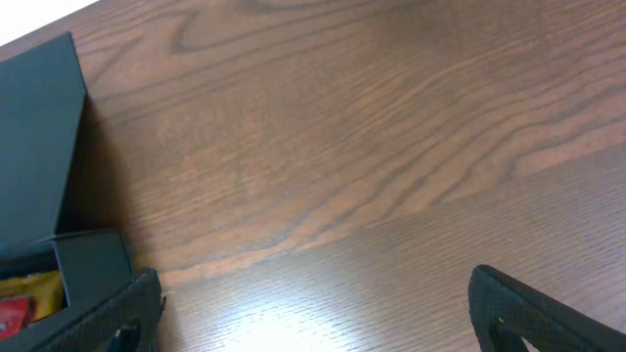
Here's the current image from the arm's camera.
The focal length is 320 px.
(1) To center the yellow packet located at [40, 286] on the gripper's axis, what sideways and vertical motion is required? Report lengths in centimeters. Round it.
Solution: 30 cm left, then 19 cm down
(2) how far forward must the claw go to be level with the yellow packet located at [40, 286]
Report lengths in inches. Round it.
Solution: 7 in
